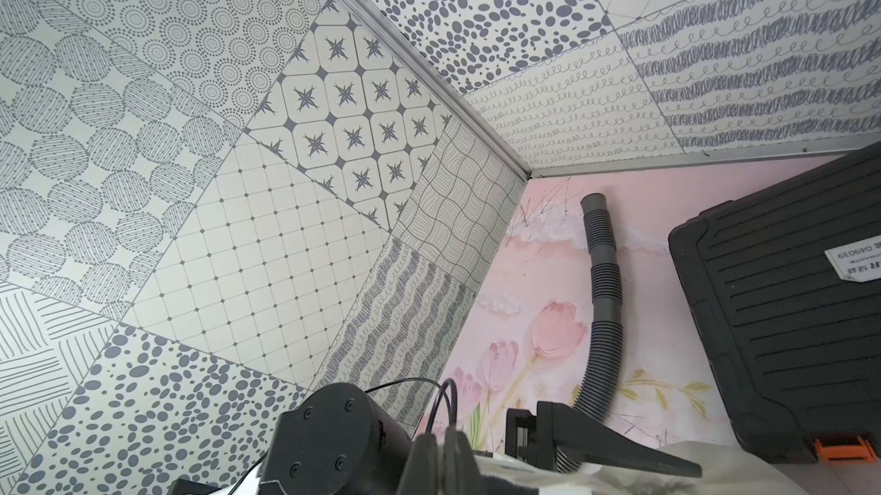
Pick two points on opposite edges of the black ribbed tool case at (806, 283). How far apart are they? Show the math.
True size ~ 29.3 cm
Edge pixels: (806, 173), (806, 462)
Size in the image = 462 - 173 = 289 px
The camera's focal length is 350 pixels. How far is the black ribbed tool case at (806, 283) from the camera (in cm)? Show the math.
Depth = focal length * true size / size in the image = 350 * 29.3 / 289 = 35.5 cm
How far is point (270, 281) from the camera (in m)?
0.68
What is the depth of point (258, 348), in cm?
68.0
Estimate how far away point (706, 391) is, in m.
0.45
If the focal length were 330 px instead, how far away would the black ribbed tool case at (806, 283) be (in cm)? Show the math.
Depth = focal length * true size / size in the image = 330 * 29.3 / 289 = 33.5 cm
